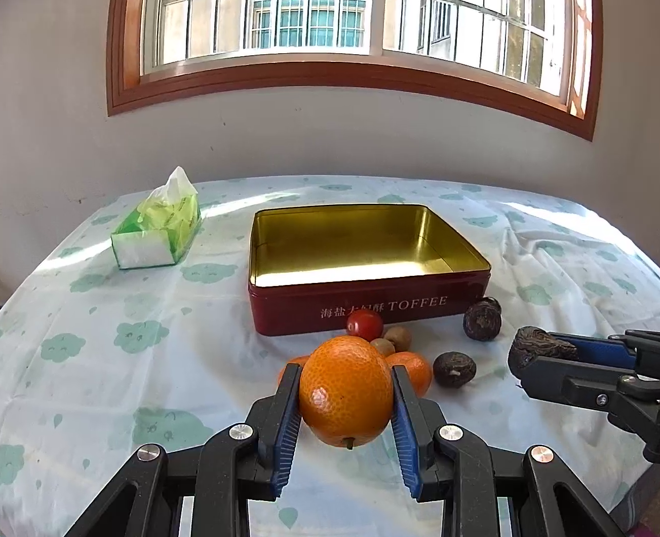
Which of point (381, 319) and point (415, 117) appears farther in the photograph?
point (415, 117)

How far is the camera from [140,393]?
0.664ft

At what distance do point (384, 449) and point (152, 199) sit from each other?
1.339ft

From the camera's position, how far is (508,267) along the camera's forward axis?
377 mm

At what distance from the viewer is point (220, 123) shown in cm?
72.4

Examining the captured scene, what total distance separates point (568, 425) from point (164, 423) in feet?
1.033

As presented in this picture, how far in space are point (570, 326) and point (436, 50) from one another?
3.163ft

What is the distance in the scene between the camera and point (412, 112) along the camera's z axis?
0.731 m

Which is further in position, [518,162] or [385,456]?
[518,162]

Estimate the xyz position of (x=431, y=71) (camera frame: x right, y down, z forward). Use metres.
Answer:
(0.254, -0.518, 0.665)

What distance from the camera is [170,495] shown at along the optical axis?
0.058 meters

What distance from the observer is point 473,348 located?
256mm

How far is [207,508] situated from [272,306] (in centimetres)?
20.8

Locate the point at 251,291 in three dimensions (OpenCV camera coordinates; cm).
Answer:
(-6.4, 1.9, 25.0)

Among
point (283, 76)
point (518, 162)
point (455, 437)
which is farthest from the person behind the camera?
point (518, 162)

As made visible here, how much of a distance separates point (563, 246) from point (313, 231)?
0.451m

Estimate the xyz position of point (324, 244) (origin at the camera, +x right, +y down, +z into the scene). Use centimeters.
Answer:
(-0.7, -3.2, 41.6)

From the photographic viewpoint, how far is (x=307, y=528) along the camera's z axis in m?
0.131

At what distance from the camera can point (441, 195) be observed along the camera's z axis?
633mm

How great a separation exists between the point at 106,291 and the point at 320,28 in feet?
3.057

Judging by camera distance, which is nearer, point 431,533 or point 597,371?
point 597,371

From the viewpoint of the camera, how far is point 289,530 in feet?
0.426

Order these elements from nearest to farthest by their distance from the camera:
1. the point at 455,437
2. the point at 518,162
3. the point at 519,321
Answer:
the point at 455,437
the point at 519,321
the point at 518,162
